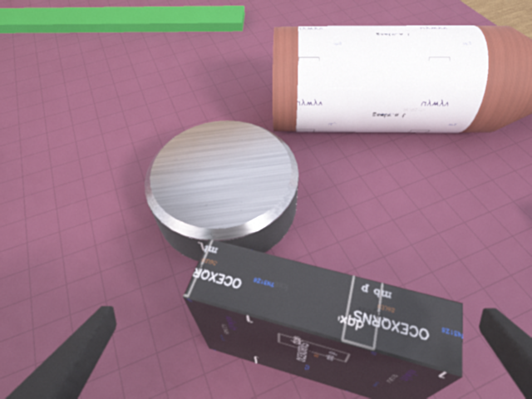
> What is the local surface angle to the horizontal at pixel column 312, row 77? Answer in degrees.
49
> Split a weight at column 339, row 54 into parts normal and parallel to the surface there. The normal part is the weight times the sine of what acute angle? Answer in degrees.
63
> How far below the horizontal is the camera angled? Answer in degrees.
54
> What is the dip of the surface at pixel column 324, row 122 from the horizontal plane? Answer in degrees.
77
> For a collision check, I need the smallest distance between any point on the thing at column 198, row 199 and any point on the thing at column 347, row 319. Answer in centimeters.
2.0
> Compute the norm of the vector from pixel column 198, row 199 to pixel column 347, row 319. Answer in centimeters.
10.2
